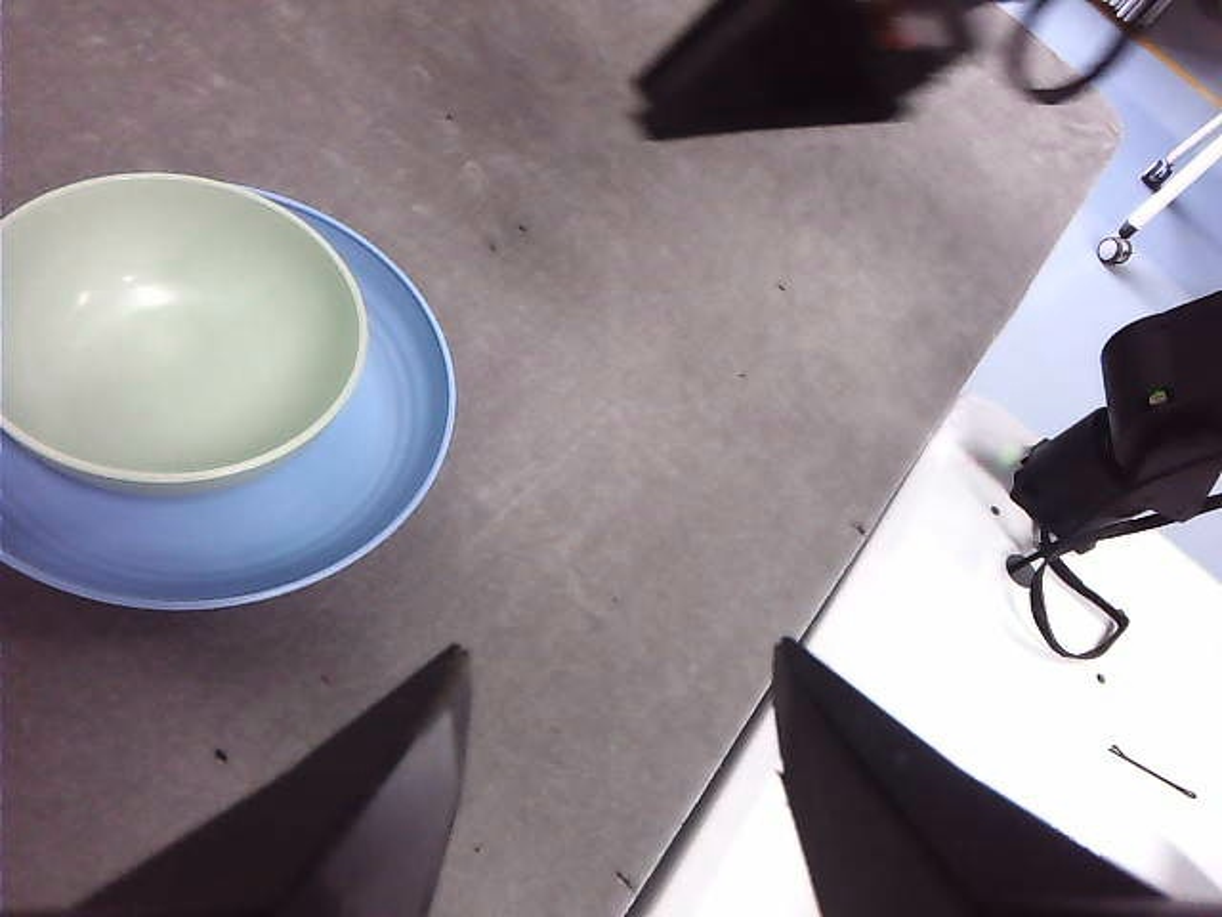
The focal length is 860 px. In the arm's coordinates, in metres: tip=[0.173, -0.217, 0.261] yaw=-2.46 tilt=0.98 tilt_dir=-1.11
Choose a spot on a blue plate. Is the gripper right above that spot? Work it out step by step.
Blue plate: at (256, 539)
Where the gripper would land: (425, 894)
Offset right in the picture: about -0.079 m
Offset up in the picture: about 0.104 m
Picture right, in the arm's axes = (cos(yaw), sin(yaw)) = (cos(-2.46), sin(-2.46)) = (-0.777, -0.630)
Picture up, in the arm's axes = (-sin(yaw), cos(yaw)) = (0.630, -0.777)
Move = offset right * picture right + offset up * picture up = -0.079 * (-0.777, -0.630) + 0.104 * (0.630, -0.777) = (0.127, -0.031) m
Goal = tip + move = (0.173, -0.217) + (0.127, -0.031) = (0.300, -0.248) m
Length of the move = sqrt(0.127^2 + (-0.031)^2) = 0.131 m
Lined up (within 0.02 m)? 0.131 >= 0.02, so no
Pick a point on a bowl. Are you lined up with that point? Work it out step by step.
Bowl: at (184, 325)
Where the gripper would land: (425, 894)
Offset right in the picture: about -0.123 m
Offset up in the picture: about 0.185 m
Picture right, in the arm's axes = (cos(yaw), sin(yaw)) = (cos(-2.46), sin(-2.46)) = (-0.777, -0.630)
Picture up, in the arm's axes = (-sin(yaw), cos(yaw)) = (0.630, -0.777)
Move = offset right * picture right + offset up * picture up = -0.123 * (-0.777, -0.630) + 0.185 * (0.630, -0.777) = (0.212, -0.066) m
Goal = tip + move = (0.173, -0.217) + (0.212, -0.066) = (0.385, -0.283) m
Length of the move = sqrt(0.212^2 + (-0.066)^2) = 0.222 m
Lined up (within 0.02 m)? 0.222 >= 0.02, so no
